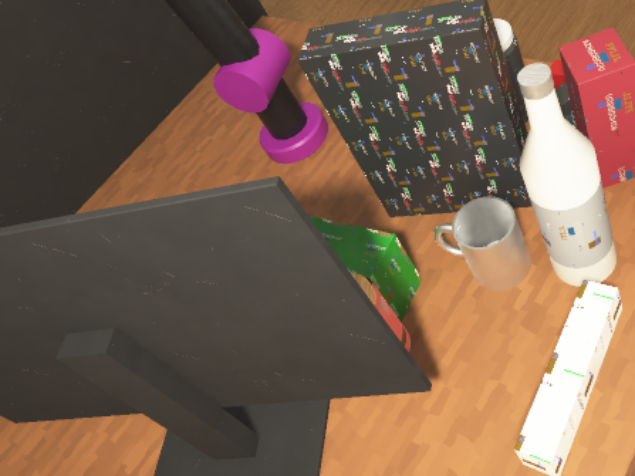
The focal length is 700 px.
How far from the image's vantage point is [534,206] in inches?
27.92

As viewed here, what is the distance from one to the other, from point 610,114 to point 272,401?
49.2 centimetres

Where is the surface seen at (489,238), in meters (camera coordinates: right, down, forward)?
(0.217, 0.000, 0.865)

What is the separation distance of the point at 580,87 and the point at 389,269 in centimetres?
30.0

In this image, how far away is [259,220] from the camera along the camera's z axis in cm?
49.8

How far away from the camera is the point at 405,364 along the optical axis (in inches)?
25.71

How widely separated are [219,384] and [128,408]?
149 mm

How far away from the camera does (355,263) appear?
2.685 ft

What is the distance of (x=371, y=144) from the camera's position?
857 millimetres

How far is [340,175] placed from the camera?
1.073 m

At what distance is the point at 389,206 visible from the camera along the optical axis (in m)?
0.957

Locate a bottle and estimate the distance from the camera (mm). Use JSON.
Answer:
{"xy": [564, 185], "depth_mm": 650}

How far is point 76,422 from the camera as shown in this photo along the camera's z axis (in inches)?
39.80

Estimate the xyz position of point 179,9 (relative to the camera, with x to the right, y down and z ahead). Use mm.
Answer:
(-184, -308, 952)

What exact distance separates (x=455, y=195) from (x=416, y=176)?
59 mm

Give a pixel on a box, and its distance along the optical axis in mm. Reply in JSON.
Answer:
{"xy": [607, 104], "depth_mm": 743}
